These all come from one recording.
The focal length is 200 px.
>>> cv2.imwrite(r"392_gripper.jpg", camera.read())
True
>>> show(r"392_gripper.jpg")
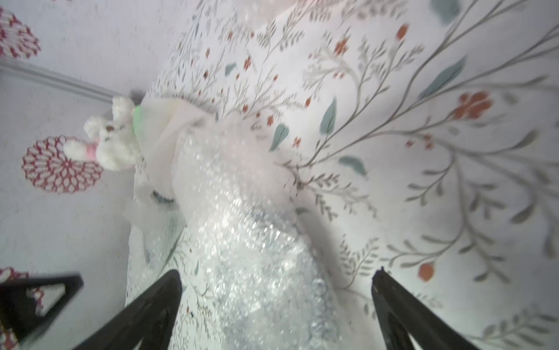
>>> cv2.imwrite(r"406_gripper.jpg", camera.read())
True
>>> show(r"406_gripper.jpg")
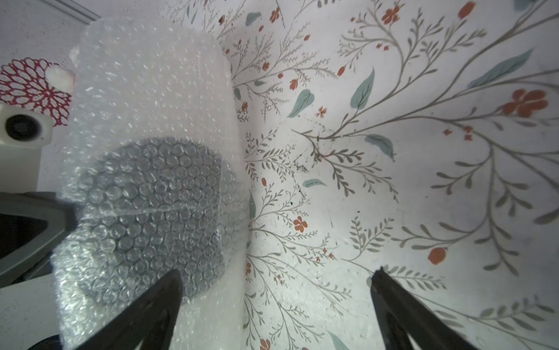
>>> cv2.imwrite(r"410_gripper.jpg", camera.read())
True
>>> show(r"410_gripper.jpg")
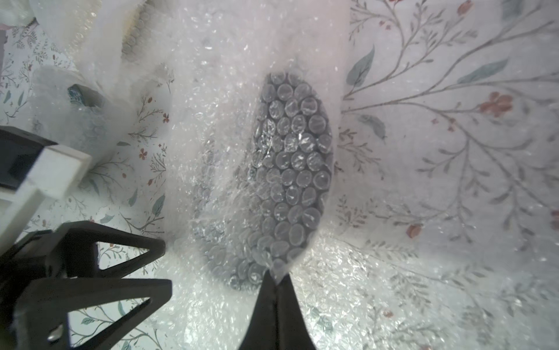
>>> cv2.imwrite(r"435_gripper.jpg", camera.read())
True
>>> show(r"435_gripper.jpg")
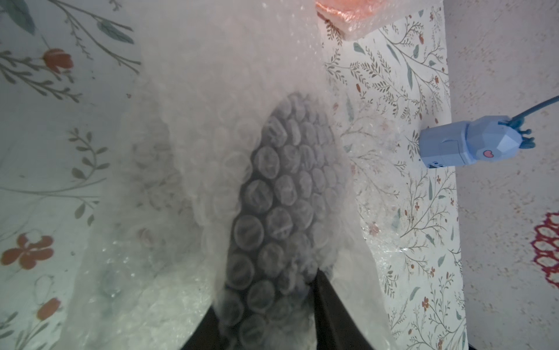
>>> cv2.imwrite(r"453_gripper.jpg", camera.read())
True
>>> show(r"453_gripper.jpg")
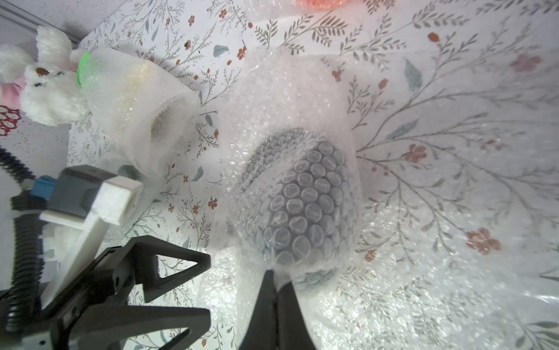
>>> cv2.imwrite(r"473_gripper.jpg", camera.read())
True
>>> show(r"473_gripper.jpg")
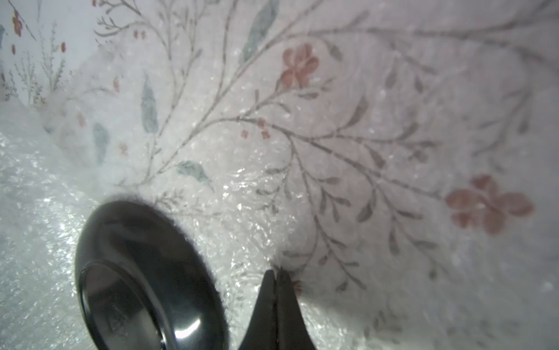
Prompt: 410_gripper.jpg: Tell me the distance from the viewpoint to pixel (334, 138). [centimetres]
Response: It's roughly 16.7 centimeters from the lens.

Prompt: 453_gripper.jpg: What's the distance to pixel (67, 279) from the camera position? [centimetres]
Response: The depth is 14.0 centimeters.

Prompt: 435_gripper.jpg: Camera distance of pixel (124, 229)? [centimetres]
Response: Roughly 11.8 centimeters from the viewpoint.

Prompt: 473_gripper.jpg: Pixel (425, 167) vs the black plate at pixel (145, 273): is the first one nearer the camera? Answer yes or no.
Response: Yes.

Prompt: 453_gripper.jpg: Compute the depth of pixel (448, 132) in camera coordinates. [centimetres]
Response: It's 16.3 centimeters away.

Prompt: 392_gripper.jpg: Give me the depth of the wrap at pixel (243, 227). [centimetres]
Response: Roughly 18.2 centimeters from the viewpoint.

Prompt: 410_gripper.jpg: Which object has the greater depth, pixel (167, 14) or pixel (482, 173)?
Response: Pixel (167, 14) is the farther one.

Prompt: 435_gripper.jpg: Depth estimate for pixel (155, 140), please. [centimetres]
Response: It's roughly 12.8 centimeters from the lens.

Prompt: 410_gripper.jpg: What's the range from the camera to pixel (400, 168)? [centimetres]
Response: The depth is 14.9 centimeters.

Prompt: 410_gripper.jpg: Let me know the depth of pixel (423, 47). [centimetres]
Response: It's 14.8 centimeters away.

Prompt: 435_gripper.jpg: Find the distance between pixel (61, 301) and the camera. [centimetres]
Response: I'd say 10.3 centimeters.

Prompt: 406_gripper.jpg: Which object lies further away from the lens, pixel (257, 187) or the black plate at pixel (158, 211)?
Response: Pixel (257, 187) is the more distant one.

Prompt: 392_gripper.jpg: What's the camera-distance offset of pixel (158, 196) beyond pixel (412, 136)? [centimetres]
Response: Close to 18.9 centimeters.

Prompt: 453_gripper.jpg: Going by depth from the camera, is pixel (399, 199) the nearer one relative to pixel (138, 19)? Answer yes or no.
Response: Yes.

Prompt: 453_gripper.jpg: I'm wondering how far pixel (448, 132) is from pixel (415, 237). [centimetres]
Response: It's about 8.6 centimeters.

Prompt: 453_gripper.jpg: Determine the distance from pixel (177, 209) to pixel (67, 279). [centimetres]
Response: Close to 17.6 centimeters.

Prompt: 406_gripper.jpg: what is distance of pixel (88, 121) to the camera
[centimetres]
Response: Close to 14.6 centimeters.

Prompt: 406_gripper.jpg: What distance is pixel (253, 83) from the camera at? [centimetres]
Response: That's 25.7 centimeters.

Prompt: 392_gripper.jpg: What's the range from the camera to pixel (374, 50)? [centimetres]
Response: I'd estimate 15.3 centimeters.

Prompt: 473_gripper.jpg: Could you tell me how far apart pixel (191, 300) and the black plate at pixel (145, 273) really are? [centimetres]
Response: Best guess: 3.2 centimeters.

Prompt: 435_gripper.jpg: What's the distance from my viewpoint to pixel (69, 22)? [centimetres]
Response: I'd say 11.2 centimeters.

